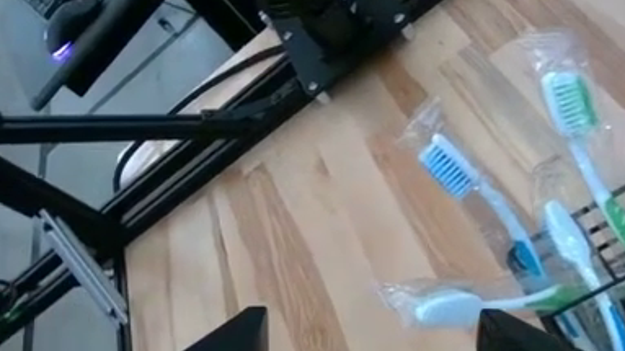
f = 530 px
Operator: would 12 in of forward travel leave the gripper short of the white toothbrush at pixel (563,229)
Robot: no
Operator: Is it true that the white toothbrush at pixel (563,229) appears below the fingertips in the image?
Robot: no
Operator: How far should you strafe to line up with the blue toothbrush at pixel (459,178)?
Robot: 2.0 in right
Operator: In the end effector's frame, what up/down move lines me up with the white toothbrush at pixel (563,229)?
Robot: 1.0 in down
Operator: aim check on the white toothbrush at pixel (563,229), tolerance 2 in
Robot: no
